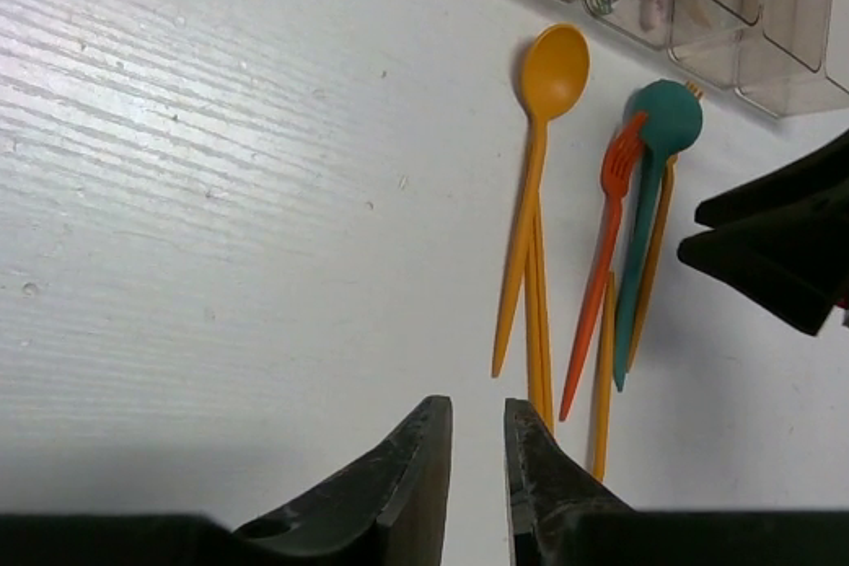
What distance separates the orange fork located at (626, 150) from the camera? A rough figure will do. Tell me briefly.

About 36 cm from the camera.

quick check: the orange fork located at (626, 150) left or right of the tool tip
Tell me briefly.

Right, that's it.

